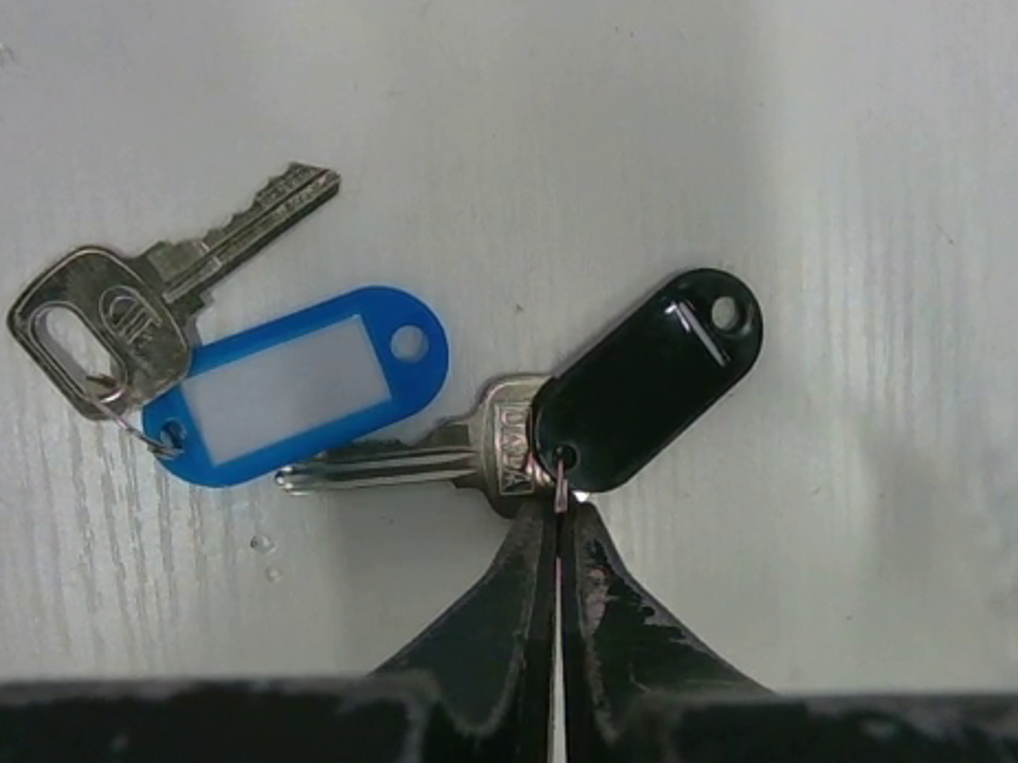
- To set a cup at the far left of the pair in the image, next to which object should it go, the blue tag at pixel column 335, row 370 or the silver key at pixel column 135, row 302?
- The silver key.
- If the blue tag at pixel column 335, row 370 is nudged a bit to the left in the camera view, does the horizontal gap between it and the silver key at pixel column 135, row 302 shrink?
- Yes.
